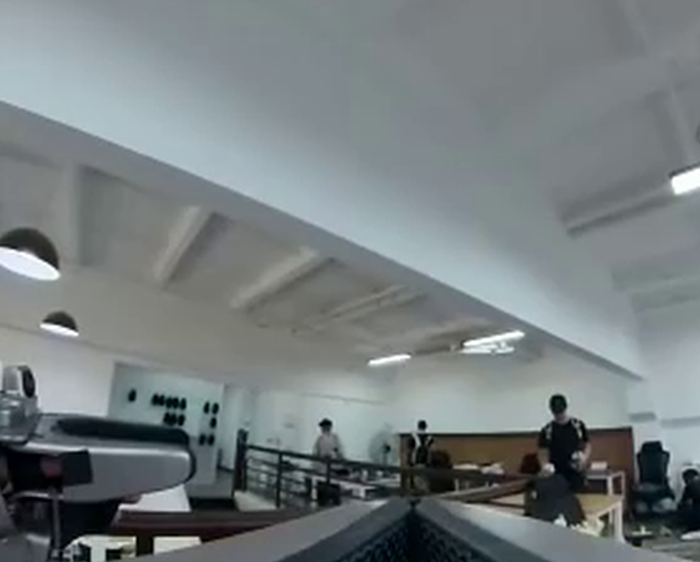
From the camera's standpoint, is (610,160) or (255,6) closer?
(255,6)

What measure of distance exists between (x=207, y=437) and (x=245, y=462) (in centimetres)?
110.4

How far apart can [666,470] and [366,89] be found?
6.000m

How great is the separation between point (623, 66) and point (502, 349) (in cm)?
475.2

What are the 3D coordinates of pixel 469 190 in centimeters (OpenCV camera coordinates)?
(82.7, -65.3, 257.4)

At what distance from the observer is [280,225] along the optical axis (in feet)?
5.688

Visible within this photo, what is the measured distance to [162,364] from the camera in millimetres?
6409

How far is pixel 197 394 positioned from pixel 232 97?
681.8 centimetres

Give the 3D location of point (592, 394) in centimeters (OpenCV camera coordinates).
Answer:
(401.6, 189.5, 535.9)

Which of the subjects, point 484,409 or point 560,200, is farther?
point 484,409

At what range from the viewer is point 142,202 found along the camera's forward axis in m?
4.613

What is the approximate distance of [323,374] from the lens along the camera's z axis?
7.623 metres

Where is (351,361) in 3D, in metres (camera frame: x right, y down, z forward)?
(0.002, 1.651, 7.761)

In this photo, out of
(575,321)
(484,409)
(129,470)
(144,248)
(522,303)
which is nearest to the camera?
(129,470)

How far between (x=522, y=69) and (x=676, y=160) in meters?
1.778

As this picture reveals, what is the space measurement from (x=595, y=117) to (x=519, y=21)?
3.459 feet

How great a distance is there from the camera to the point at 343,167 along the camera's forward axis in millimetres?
1905

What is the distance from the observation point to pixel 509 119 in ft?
9.271

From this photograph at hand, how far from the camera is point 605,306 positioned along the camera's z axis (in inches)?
154.14

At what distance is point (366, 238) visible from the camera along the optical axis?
1.861m

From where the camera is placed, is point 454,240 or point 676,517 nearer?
point 454,240

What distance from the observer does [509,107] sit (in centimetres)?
271.4

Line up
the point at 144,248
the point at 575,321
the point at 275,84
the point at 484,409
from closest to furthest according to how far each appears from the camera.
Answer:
the point at 275,84 < the point at 575,321 < the point at 144,248 < the point at 484,409
